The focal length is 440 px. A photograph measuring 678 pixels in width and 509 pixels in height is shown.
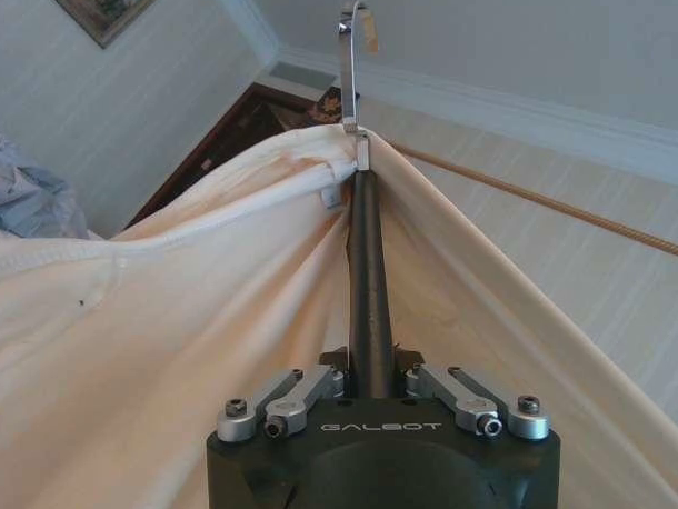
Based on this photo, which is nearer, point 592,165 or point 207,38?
point 592,165

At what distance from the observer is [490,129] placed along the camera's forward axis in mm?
2500

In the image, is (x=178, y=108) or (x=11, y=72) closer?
(x=11, y=72)

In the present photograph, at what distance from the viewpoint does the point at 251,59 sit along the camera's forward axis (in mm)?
3690

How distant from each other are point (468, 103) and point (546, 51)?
22.69 inches

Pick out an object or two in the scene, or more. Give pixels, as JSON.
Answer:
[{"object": "black clothes hanger", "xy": [371, 289]}]

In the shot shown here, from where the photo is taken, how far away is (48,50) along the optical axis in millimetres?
2750

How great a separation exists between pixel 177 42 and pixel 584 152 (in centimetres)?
284.6

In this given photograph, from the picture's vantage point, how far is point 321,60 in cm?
348.8

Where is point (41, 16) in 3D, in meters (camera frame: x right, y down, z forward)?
(-1.790, -1.436, 2.663)

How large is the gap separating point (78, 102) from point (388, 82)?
83.16 inches

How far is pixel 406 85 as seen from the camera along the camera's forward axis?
9.733ft

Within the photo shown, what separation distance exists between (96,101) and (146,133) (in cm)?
40.4

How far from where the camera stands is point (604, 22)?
1.828m

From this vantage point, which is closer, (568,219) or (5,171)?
(5,171)

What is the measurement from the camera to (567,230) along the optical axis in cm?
203.4

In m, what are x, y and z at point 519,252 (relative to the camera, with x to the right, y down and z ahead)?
(0.862, -0.008, 2.077)

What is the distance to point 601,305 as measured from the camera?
5.971 ft
